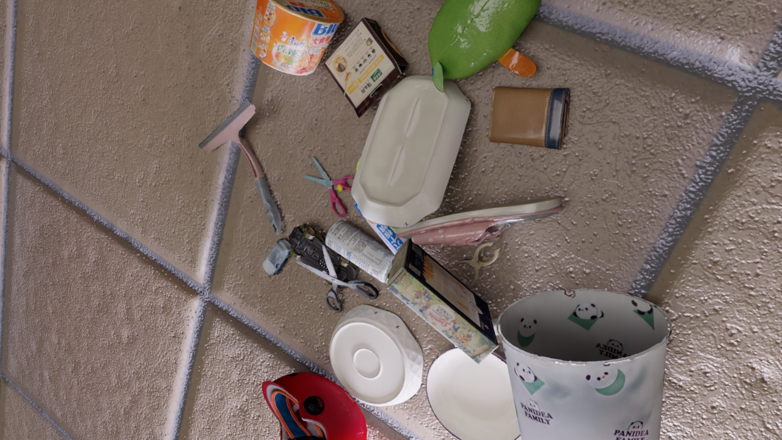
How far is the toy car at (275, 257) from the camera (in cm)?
116.2
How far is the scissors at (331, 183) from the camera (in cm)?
107.1
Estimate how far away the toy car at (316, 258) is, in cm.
109.4
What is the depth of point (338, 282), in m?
1.061
